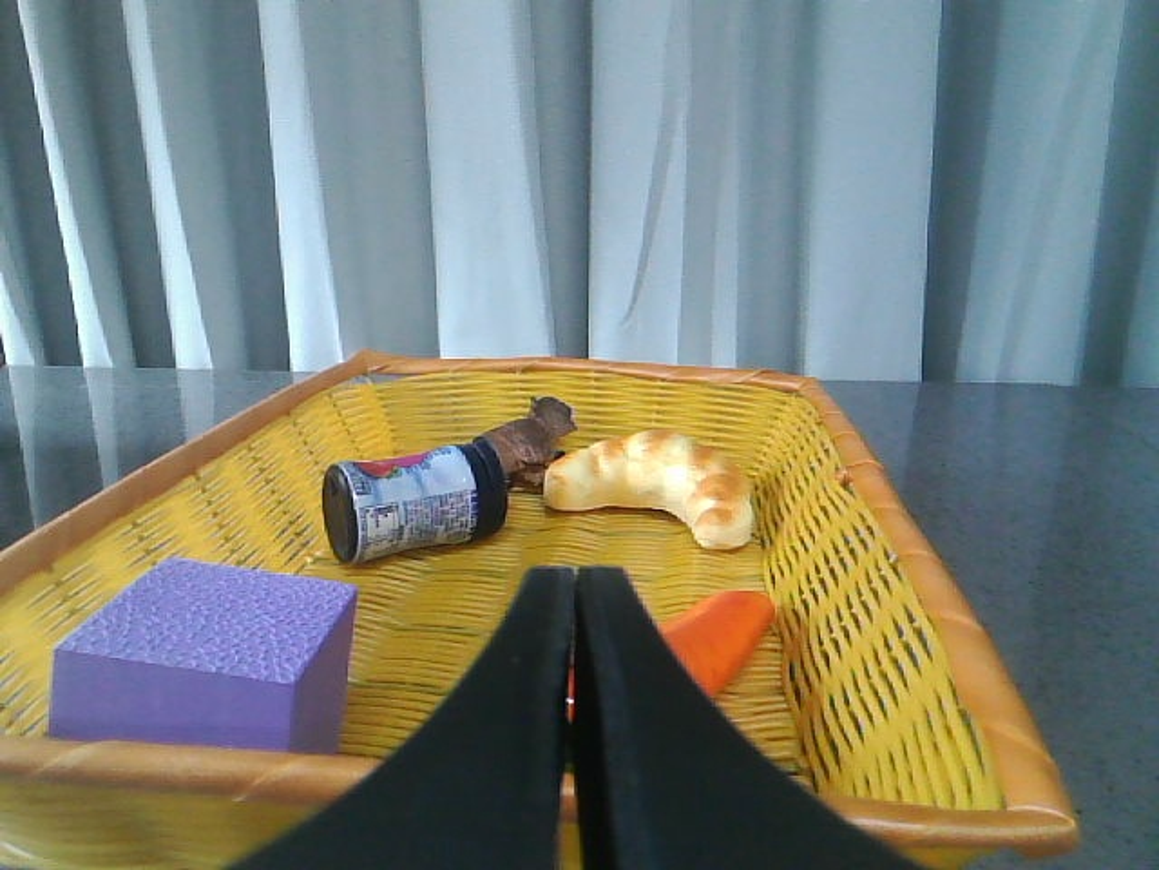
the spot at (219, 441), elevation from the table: 7 cm
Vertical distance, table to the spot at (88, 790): 7 cm
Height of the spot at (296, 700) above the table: 6 cm
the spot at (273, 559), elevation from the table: 2 cm
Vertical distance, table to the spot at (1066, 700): 0 cm
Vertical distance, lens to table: 20 cm
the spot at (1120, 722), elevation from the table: 0 cm
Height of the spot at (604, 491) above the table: 2 cm
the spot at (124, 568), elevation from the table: 6 cm
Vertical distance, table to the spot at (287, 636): 7 cm
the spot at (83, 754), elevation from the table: 7 cm
